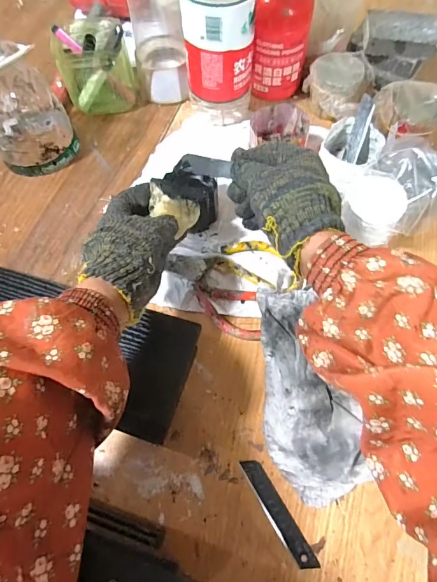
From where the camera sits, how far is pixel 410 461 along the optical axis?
0.252 meters

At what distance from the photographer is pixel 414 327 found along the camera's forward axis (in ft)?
0.774

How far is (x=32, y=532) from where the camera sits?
20.3cm

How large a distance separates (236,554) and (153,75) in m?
0.576

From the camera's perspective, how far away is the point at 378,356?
0.843 feet

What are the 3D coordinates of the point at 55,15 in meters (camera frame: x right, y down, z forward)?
(-0.290, -0.490, 0.677)

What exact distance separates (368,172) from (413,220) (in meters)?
0.071

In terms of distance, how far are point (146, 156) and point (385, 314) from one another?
40.4 cm

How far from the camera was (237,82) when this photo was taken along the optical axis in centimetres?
49.2

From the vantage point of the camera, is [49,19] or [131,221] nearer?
[131,221]

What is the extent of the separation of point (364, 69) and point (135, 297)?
454 mm

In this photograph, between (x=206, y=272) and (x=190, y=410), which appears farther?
(x=206, y=272)

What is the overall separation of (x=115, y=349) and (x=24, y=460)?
0.084m

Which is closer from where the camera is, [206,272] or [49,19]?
[206,272]

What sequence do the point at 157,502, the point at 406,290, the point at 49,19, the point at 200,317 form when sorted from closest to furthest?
the point at 406,290
the point at 157,502
the point at 200,317
the point at 49,19

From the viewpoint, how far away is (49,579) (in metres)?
0.206

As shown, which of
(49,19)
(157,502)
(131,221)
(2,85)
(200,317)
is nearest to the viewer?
(131,221)

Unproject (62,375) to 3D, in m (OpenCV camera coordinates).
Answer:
(-0.084, 0.046, 0.214)

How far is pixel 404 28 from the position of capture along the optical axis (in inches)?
20.80

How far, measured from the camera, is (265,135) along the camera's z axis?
1.650ft

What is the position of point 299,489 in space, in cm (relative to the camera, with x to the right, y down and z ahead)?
(7.2, 17.6, 34.7)

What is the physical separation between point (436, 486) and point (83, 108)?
0.604 meters

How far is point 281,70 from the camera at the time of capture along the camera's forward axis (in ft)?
1.704
